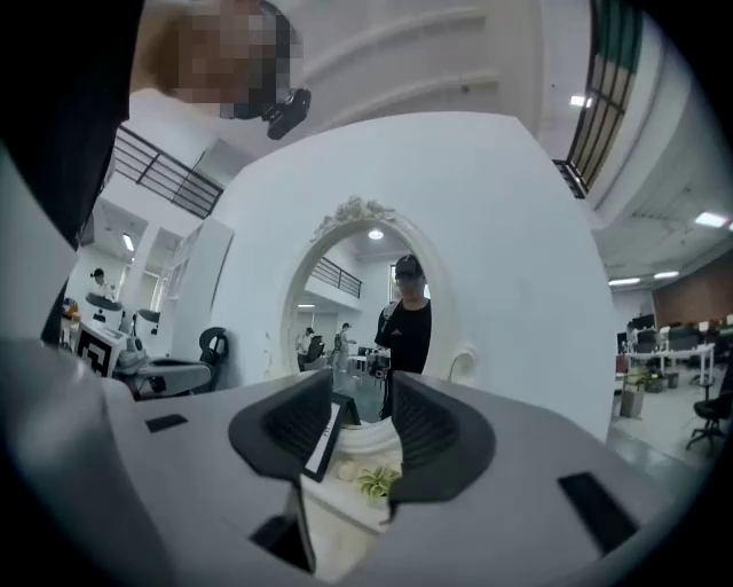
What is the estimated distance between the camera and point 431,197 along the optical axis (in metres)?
0.448

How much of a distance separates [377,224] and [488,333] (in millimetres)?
395

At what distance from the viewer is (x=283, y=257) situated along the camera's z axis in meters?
0.694

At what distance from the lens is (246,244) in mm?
971

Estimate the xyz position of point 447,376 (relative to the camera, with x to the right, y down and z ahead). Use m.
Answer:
(0.156, 0.167, 0.297)

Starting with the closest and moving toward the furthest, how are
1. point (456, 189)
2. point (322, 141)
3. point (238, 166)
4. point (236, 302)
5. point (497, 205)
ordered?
1. point (497, 205)
2. point (456, 189)
3. point (236, 302)
4. point (322, 141)
5. point (238, 166)

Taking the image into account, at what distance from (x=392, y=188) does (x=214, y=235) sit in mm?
1388

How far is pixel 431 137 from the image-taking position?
0.525 m

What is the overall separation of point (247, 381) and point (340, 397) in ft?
1.733

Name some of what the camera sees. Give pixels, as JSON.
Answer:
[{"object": "small green plant", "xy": [375, 482]}]

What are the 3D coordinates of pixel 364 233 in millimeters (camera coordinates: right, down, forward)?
(-5, -183, 539)

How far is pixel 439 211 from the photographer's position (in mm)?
426

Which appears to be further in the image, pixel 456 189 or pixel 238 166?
pixel 238 166

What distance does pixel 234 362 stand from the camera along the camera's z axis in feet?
2.346

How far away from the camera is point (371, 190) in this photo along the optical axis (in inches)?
22.02

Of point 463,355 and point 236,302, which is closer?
point 463,355

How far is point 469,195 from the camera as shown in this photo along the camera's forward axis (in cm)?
40.2

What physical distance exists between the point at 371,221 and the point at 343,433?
56.9cm
